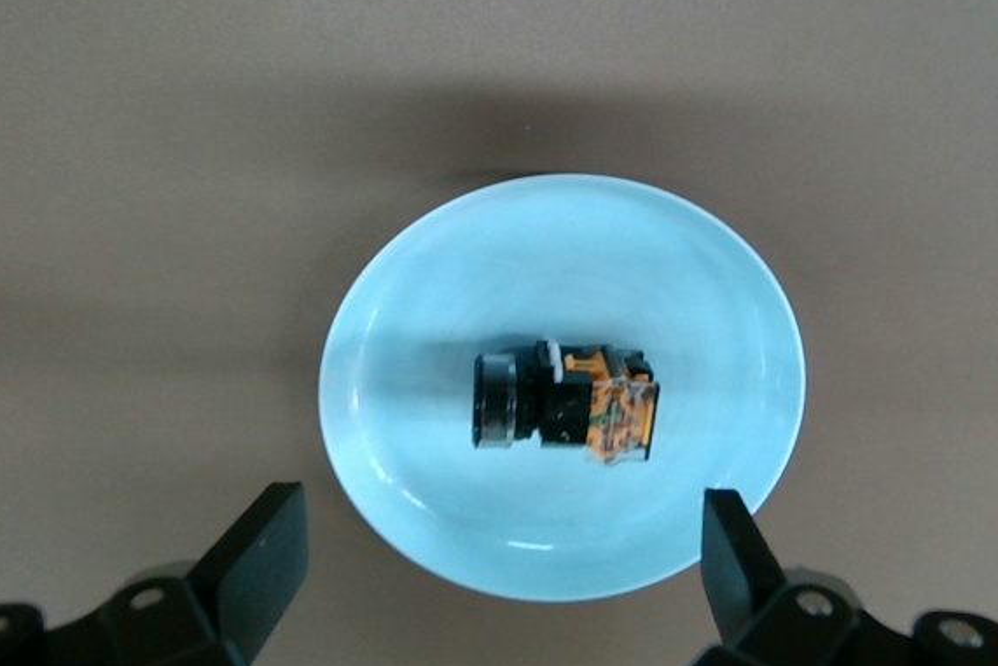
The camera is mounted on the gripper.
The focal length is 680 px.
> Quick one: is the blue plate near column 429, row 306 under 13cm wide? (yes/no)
no
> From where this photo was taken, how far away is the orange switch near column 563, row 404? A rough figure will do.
Around 24cm.
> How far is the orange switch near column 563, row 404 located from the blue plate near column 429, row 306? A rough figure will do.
My estimate is 6cm.
